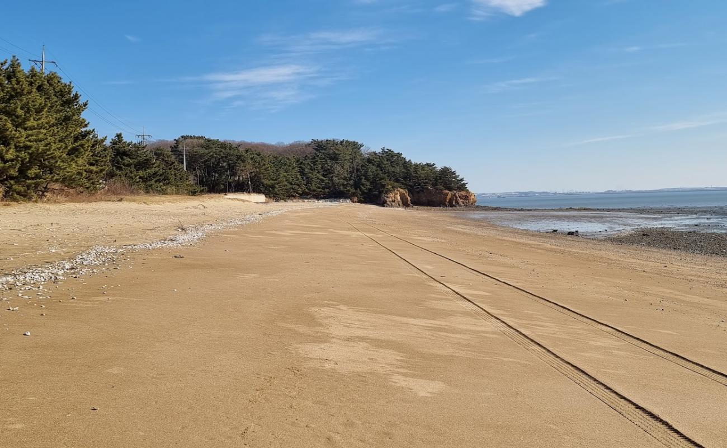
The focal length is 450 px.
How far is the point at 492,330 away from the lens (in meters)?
6.04

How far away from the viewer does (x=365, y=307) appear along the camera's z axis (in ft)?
22.2

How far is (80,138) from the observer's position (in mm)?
29344

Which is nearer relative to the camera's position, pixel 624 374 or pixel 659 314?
pixel 624 374

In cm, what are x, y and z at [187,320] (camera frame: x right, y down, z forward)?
(-207, 113, 536)

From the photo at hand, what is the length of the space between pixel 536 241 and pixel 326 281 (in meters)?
19.1

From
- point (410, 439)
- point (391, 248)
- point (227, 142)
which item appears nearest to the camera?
point (410, 439)

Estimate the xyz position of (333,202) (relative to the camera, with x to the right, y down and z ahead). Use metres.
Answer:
(-5.10, -3.67, 77.50)

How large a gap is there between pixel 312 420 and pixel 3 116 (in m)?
24.3

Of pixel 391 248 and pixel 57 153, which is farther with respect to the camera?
pixel 57 153

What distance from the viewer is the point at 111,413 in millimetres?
3037

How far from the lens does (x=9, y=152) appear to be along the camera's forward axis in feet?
66.0

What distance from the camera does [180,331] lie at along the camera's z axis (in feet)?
16.0

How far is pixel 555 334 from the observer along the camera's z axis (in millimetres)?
6066

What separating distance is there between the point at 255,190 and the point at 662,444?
7387cm

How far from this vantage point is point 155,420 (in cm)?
302

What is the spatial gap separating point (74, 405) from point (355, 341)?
2772mm

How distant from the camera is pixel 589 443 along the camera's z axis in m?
3.22

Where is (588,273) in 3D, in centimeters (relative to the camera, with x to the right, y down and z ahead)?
(631, 139, 1277)

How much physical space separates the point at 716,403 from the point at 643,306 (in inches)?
192

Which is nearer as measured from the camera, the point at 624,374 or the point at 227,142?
the point at 624,374

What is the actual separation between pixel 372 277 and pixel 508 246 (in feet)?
41.9

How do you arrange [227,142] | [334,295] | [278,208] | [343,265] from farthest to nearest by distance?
[227,142] > [278,208] > [343,265] > [334,295]
